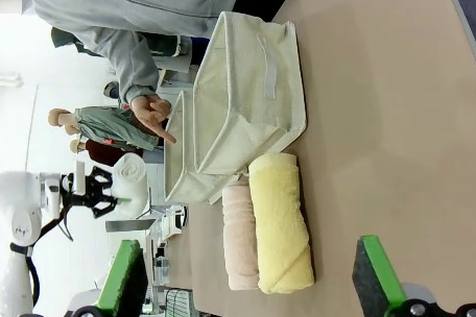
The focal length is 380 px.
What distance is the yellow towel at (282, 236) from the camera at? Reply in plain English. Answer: Seen from the camera, the yellow towel at (282, 236) lies at a depth of 21 inches.
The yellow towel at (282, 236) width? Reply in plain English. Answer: In reality, the yellow towel at (282, 236) is 3 inches wide.
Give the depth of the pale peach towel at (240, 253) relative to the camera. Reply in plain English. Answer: The pale peach towel at (240, 253) is at a depth of 27 inches.
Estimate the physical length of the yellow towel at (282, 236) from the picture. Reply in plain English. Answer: The span of the yellow towel at (282, 236) along its longest direction is 8 inches.
